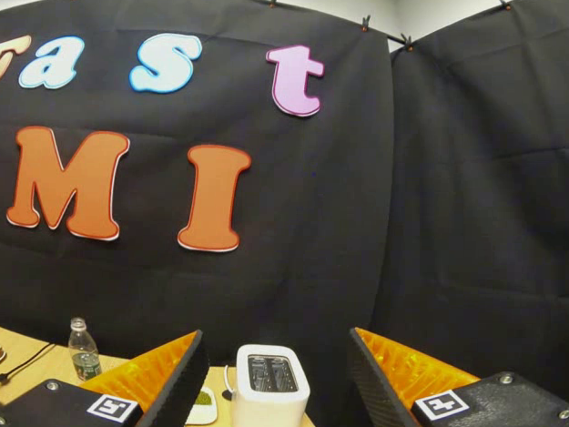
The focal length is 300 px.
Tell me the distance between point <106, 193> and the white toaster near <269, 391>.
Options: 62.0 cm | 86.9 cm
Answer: 62.0 cm
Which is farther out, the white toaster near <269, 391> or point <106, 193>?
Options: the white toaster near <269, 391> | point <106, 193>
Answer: point <106, 193>
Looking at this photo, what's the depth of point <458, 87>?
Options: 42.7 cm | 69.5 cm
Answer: 69.5 cm
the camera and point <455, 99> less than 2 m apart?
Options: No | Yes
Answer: Yes
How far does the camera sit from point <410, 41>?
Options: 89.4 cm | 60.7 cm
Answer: 89.4 cm
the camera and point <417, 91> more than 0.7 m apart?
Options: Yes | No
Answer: Yes
